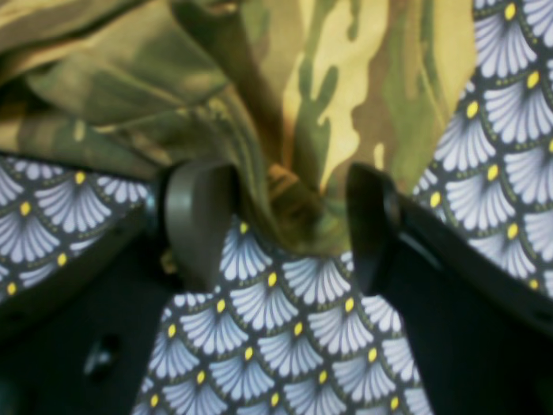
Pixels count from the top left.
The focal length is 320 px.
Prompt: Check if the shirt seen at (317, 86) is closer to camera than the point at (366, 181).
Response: no

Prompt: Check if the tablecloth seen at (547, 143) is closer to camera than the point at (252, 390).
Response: yes

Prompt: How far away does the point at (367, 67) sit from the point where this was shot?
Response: I'd say 12.3 cm.

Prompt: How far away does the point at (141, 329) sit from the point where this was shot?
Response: It's 8.1 cm away.

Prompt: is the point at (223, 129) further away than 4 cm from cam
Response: yes

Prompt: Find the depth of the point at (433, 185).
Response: 13.7 cm, roughly.

